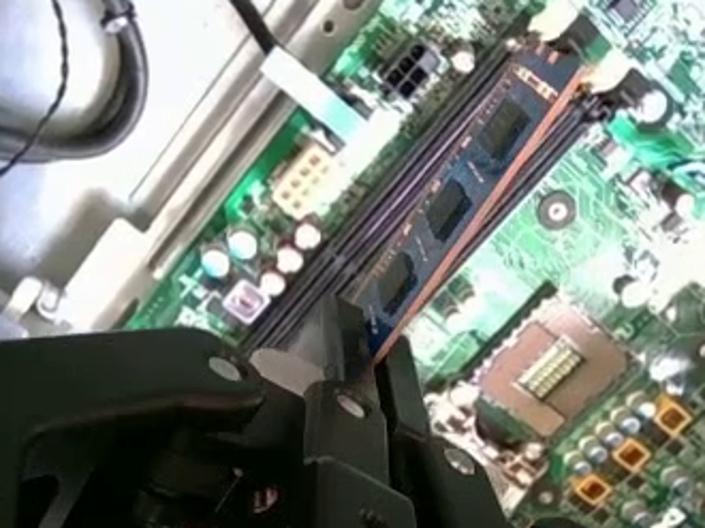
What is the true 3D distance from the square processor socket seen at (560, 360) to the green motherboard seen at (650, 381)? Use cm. Approx. 3.4 cm
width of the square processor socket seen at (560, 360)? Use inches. Approx. 1.5 in
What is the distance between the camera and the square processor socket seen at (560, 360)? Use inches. Approx. 11.0 in
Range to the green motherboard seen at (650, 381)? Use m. Approx. 0.287 m
